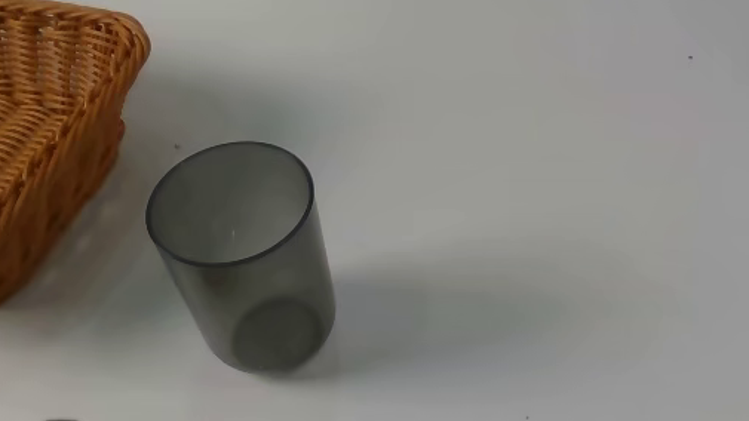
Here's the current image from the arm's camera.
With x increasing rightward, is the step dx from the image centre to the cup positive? no
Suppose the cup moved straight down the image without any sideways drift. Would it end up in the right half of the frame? no
